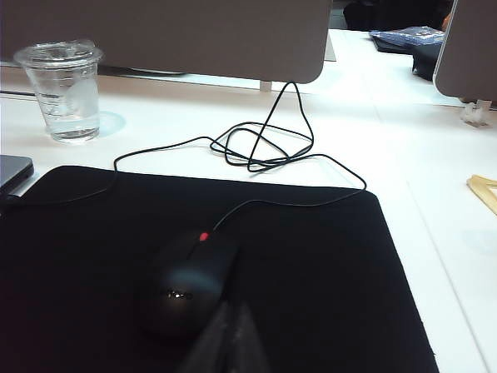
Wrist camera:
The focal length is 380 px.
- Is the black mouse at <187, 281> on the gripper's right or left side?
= left
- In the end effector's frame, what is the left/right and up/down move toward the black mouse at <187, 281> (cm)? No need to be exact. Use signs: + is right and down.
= [-5, 12]
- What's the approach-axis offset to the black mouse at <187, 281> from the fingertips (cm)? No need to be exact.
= 12
